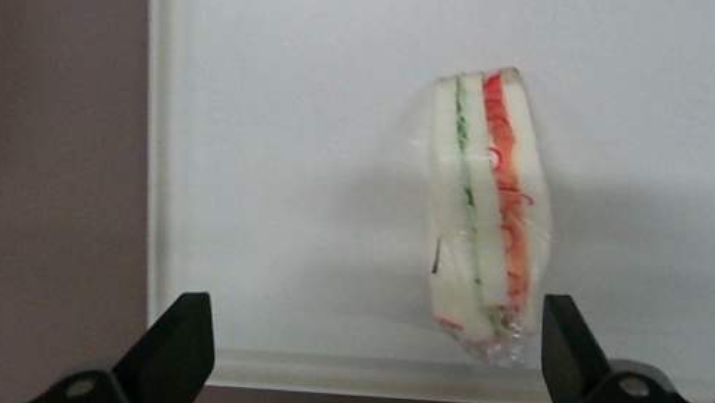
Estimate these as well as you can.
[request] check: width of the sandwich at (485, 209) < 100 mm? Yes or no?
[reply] Yes
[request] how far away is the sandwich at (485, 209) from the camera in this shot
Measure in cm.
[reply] 27.7 cm
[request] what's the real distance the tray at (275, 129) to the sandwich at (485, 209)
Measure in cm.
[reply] 13.2 cm
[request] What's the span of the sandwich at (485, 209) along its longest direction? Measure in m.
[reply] 0.149 m
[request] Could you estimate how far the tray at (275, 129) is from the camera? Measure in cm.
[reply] 32.7 cm
